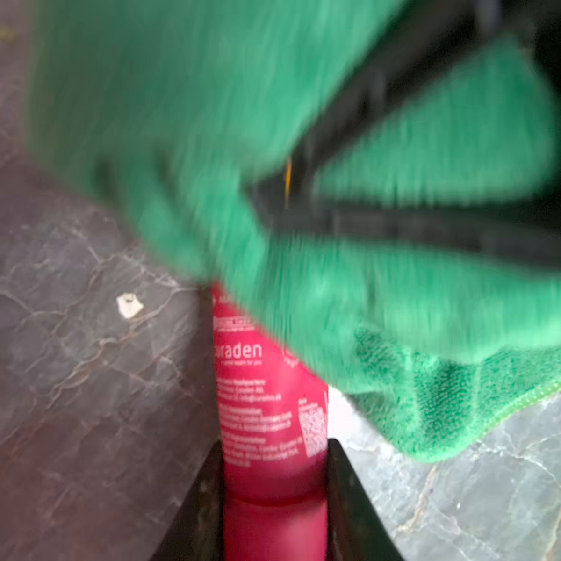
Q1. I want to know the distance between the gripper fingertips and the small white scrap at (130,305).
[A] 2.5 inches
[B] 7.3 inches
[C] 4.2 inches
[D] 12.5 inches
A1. A

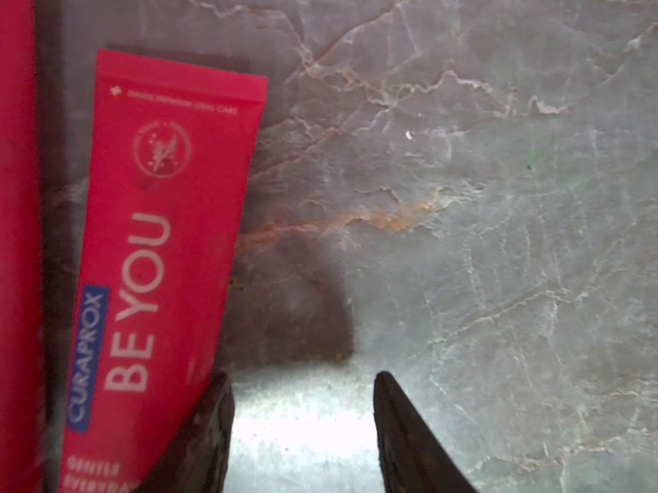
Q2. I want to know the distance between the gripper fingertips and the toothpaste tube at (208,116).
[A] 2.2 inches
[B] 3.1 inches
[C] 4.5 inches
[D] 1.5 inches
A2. B

